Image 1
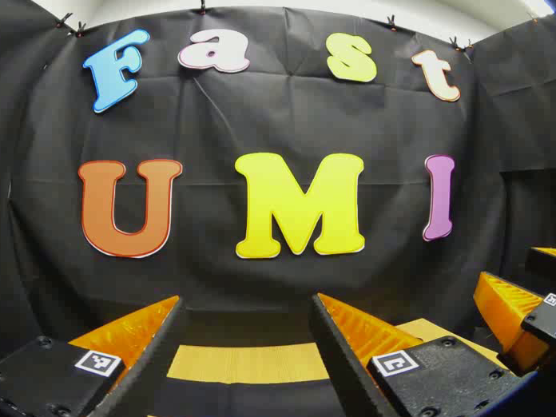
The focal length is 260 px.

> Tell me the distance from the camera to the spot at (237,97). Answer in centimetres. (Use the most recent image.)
Roughly 61.8 cm.
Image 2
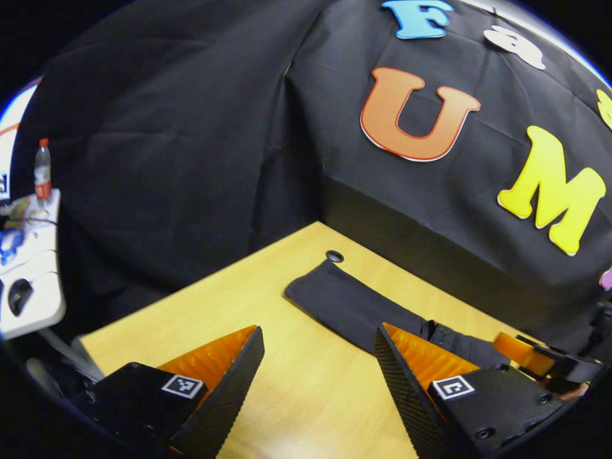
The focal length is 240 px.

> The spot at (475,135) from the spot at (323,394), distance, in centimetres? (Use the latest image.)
Roughly 74.7 cm.
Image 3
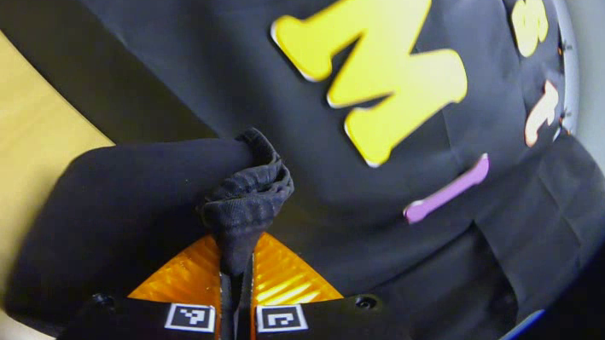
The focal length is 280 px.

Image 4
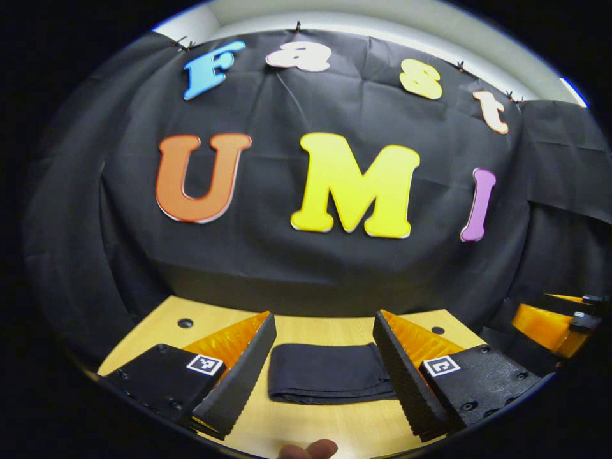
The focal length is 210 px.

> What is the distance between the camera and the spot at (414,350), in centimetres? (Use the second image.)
Roughly 9.9 cm.
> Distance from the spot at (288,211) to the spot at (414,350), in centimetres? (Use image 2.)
Roughly 80.2 cm.
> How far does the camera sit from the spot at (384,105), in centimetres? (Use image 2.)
Roughly 57.0 cm.
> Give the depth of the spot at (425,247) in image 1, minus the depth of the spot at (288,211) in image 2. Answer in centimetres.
-19.1 cm.
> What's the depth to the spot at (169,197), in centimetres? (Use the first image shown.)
Roughly 59.7 cm.
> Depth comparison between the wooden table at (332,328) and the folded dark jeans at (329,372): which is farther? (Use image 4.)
The wooden table.
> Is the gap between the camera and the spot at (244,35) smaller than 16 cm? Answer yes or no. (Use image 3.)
No.
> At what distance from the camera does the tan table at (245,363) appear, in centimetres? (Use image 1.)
Roughly 56.7 cm.
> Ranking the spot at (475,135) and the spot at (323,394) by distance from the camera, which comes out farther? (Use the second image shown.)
The spot at (475,135).
